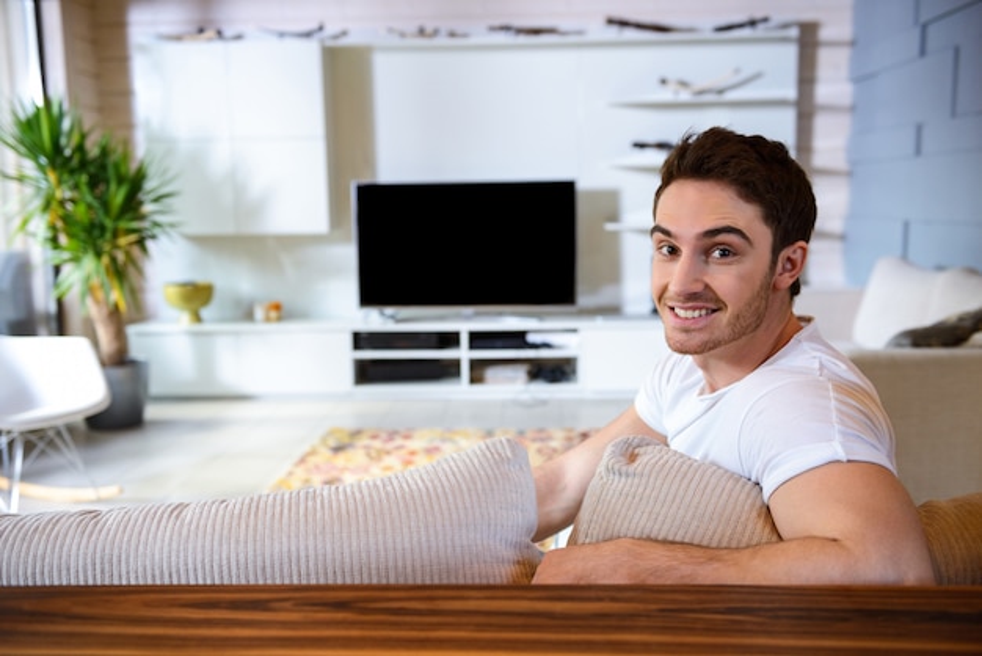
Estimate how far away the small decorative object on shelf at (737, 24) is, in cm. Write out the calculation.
Edges: (712, 30), (770, 19)
Actual size ≈ 34.1 cm
Apparent size = √((770 − 712)² + (30 − 19)²) = 59 px
Focal length ≈ 870 px
Distance = focal length × actual size ÷ apparent size = 870 × 34.1 ÷ 59 = 502.8 cm
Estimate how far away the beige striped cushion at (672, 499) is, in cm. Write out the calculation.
Edges: (570, 531), (778, 535)
Actual size ≈ 24.6 cm
Apparent size = √((778 − 570)² + (535 − 531)²) = 208 px
Distance = focal length × actual size ÷ apparent size = 870 × 24.6 ÷ 208 = 102.9 cm
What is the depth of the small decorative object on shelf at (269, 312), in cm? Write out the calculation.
Edges: (253, 311), (282, 311)
Actual size ≈ 17.9 cm
Apparent size = 282 − 253 = 29 px
Distance = focal length × actual size ÷ apparent size = 870 × 17.9 ÷ 29 = 537.0 cm
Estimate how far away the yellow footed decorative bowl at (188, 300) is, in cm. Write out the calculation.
Edges: (163, 293), (213, 293)
Actual size ≈ 29.3 cm
Apparent size = 213 − 163 = 50 px
Distance = focal length × actual size ÷ apparent size = 870 × 29.3 ÷ 50 = 509.8 cm
